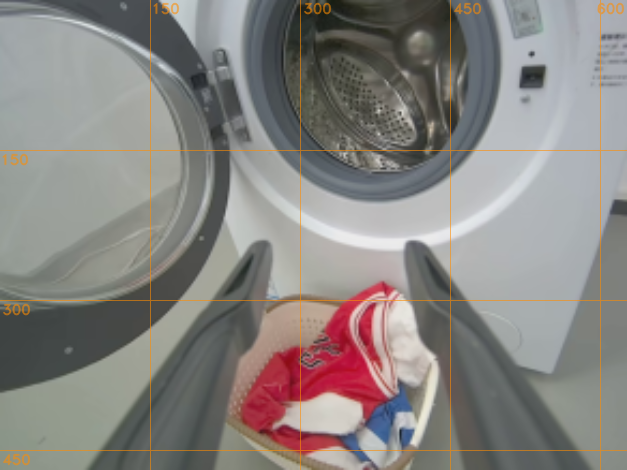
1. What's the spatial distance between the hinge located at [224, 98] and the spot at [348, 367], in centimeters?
Going straight from the hinge located at [224, 98] to the spot at [348, 367] covers 47.3 cm.
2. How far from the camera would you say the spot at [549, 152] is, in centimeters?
The spot at [549, 152] has a depth from the camera of 35.0 cm.
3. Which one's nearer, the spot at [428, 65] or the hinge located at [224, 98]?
Comparing the spot at [428, 65] with the hinge located at [224, 98], the nearer to the camera is the hinge located at [224, 98].
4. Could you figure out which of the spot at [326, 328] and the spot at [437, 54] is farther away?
When the spot at [326, 328] and the spot at [437, 54] are compared by camera distance, the farther is the spot at [437, 54].
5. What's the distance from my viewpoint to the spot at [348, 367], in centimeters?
The depth of the spot at [348, 367] is 56.1 cm.
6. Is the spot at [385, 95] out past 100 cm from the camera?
nope
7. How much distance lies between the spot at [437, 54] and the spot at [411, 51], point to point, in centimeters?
The estimated distance from the spot at [411, 51] to the spot at [437, 54] is 5.8 cm.
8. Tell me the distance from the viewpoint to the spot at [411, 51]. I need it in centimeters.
The distance between the lens and the spot at [411, 51] is 71.6 cm.
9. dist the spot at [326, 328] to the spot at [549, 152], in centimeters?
The estimated distance from the spot at [549, 152] to the spot at [326, 328] is 42.6 cm.
